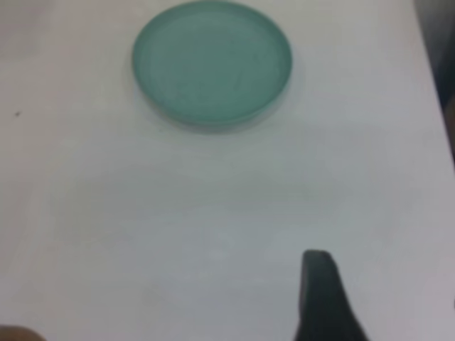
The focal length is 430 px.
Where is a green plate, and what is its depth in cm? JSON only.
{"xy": [212, 60], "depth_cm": 55.7}
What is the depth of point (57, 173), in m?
0.487
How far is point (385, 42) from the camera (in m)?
0.584
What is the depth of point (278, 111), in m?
0.530
